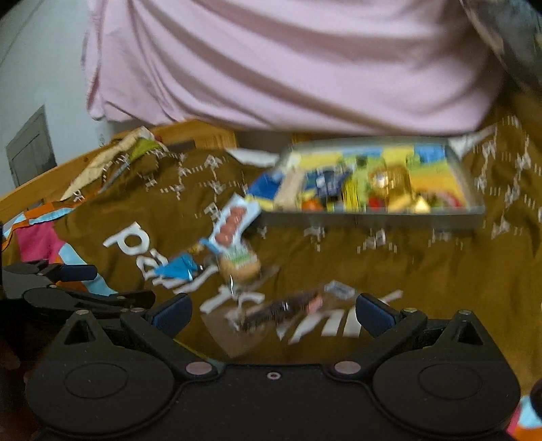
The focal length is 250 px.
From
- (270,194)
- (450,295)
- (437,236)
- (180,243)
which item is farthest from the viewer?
(270,194)

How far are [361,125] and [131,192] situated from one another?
1.621 feet

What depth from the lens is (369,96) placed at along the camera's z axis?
0.46 metres

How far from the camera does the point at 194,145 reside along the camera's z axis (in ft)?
2.07

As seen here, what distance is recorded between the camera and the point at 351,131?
0.50 metres

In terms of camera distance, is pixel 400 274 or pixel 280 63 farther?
pixel 280 63

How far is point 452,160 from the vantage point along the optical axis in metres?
0.37

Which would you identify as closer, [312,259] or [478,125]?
[312,259]

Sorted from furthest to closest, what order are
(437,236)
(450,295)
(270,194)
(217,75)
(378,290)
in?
(217,75), (270,194), (437,236), (378,290), (450,295)

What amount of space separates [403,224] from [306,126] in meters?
0.33

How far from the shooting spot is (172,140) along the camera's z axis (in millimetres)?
641

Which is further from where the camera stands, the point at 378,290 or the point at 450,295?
the point at 378,290

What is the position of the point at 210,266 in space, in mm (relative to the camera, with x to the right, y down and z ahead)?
(-82, 41, 314)

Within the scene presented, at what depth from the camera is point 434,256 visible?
24.3 centimetres

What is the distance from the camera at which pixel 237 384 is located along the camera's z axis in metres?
0.05

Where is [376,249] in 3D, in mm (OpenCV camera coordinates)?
(124, 19, 292)

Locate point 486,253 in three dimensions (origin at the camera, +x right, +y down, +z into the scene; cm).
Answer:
(24.6, 2.2, 21.6)

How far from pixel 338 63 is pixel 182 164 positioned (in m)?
0.42

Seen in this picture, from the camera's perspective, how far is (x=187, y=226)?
407 millimetres

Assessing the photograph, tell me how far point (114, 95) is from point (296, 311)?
0.77m

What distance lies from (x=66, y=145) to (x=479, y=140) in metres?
1.43

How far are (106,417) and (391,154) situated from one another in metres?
0.54

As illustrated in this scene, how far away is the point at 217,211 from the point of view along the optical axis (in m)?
0.44
